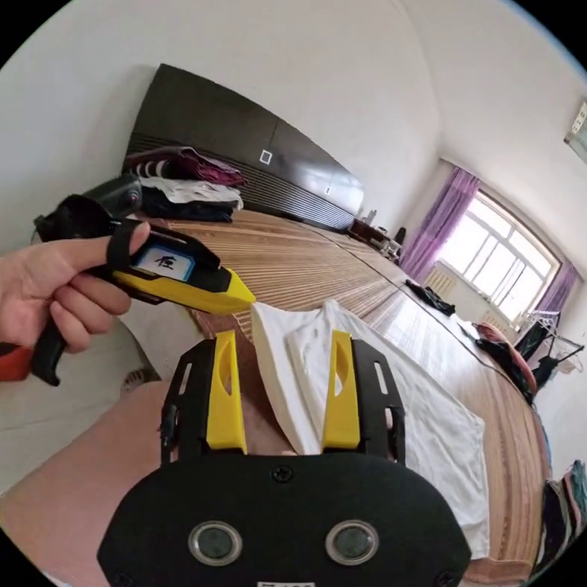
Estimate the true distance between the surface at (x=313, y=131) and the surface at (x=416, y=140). 2.51m
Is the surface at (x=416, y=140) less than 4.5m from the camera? yes
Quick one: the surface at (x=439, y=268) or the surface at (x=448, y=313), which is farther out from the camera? the surface at (x=439, y=268)
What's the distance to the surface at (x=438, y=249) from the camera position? 3.98m
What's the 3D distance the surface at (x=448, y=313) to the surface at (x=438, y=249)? 3.28m
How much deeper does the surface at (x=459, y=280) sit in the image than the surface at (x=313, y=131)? 2.27m
